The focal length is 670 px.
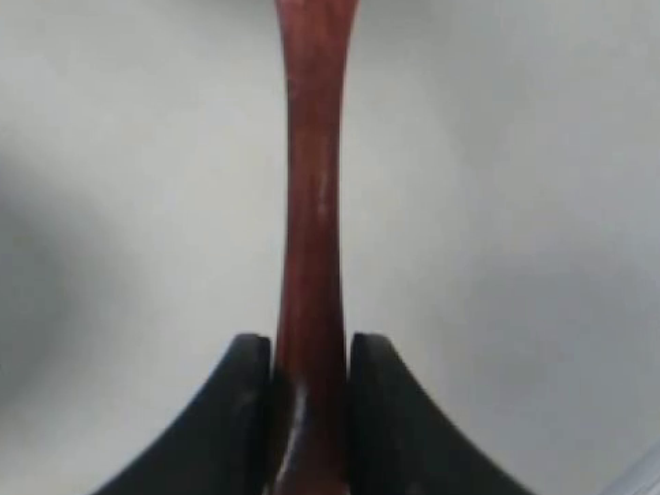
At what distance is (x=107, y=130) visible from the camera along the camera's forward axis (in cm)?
21.4

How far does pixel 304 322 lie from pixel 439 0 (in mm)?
168

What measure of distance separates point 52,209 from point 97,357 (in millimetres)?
67

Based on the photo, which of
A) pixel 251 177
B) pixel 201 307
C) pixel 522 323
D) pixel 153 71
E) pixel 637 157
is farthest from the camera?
pixel 522 323

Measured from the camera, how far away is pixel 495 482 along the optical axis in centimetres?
7.6

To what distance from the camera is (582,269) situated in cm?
33.3

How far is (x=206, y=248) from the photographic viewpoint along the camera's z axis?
0.251 meters

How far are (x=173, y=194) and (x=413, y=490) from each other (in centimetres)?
17.9

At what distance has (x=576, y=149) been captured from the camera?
291mm

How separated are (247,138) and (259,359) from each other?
14.1cm

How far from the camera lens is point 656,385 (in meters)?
0.409

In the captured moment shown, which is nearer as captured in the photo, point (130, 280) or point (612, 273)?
point (130, 280)

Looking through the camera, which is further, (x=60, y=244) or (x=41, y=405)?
(x=41, y=405)

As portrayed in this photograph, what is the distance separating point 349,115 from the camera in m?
0.243

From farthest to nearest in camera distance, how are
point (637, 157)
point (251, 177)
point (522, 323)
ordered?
point (522, 323), point (637, 157), point (251, 177)

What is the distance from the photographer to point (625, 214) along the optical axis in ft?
1.062

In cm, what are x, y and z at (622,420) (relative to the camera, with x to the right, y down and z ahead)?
(17.4, 10.3, 41.6)

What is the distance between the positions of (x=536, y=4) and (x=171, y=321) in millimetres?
183

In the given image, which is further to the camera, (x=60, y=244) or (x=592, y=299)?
(x=592, y=299)

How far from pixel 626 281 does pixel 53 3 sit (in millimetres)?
294

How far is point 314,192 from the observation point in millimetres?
99

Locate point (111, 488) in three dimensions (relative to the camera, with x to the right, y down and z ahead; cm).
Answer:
(-2.3, 2.5, 7.2)

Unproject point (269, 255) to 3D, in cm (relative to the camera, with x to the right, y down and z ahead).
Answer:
(-2.4, 0.3, 26.3)
